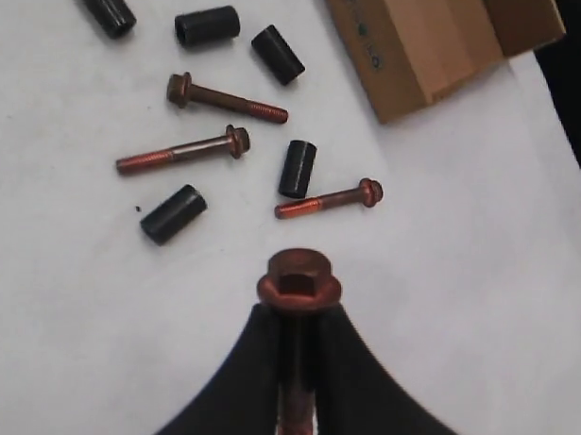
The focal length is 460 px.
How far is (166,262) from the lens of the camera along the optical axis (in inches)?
10.53

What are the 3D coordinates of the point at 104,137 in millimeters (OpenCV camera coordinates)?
(-101, -44, 253)

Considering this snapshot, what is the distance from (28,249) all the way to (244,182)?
120 mm

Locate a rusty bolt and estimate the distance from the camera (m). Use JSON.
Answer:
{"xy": [299, 288], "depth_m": 0.102}

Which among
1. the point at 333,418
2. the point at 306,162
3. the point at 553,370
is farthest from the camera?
the point at 553,370

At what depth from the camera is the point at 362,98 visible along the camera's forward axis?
324mm

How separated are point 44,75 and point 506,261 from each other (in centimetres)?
35.2

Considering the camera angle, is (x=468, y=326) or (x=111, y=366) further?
(x=468, y=326)

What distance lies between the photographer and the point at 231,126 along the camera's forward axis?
267 mm

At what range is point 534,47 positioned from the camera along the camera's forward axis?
352mm

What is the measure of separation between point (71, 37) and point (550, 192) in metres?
0.385

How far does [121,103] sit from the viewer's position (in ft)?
0.839

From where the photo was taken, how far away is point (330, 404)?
3.38 inches

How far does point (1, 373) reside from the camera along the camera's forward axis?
23.5cm

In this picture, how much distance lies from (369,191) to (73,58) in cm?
19.0

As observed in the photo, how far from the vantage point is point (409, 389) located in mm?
337

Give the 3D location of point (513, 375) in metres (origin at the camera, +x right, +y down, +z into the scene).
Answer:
(0.178, 0.126, 0.380)

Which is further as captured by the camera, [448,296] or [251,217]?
[448,296]
